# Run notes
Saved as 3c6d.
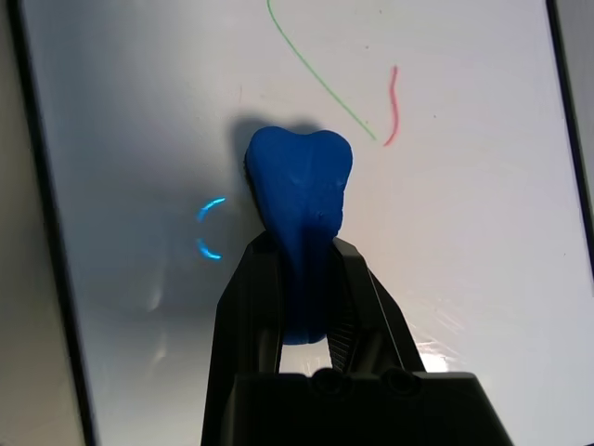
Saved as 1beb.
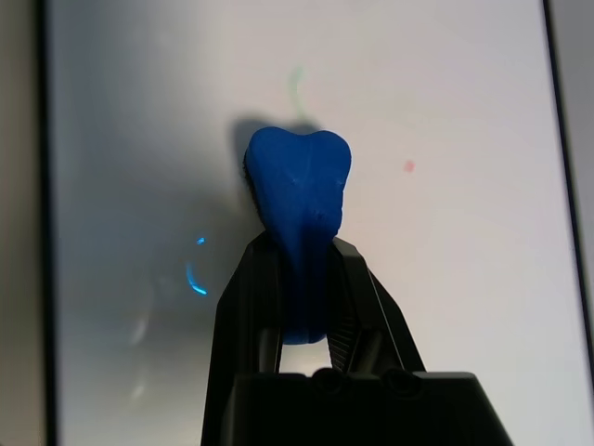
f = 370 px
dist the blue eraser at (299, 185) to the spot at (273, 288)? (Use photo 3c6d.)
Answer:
About 4.1 cm
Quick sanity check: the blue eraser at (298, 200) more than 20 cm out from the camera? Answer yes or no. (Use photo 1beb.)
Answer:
No
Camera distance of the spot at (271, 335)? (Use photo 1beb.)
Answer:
About 8.6 cm
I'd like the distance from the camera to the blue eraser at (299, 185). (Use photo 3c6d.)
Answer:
About 12.6 cm
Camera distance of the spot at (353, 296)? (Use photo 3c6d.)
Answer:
About 9.9 cm
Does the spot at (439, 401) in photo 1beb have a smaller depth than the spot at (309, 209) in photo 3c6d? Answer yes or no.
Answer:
Yes
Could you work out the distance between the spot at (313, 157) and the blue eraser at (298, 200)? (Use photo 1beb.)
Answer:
About 1.7 cm
